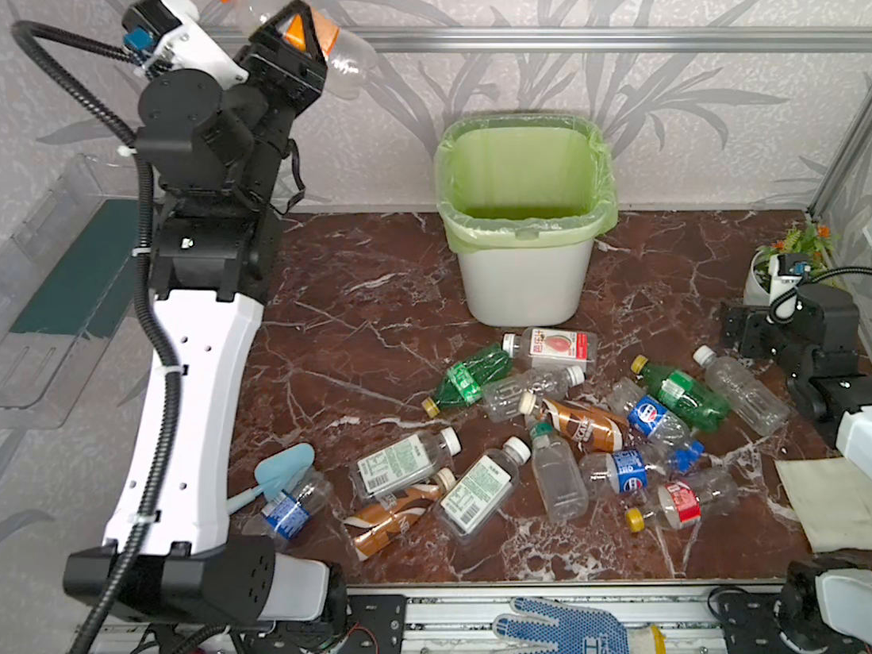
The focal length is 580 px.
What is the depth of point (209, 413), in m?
0.41
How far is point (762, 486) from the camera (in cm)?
87.3
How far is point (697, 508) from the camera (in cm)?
79.4
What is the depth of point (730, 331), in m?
0.79
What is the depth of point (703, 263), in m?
1.16
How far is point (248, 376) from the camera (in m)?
1.00
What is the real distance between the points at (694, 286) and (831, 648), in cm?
58.3
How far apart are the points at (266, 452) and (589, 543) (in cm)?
50.7
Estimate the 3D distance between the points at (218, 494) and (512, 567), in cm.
50.2
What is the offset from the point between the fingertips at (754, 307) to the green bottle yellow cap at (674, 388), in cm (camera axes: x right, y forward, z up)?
-10.4, 5.1, -13.1
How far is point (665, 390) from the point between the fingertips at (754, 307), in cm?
18.7
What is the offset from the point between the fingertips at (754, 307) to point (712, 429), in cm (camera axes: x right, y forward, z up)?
-5.3, 2.7, -18.9
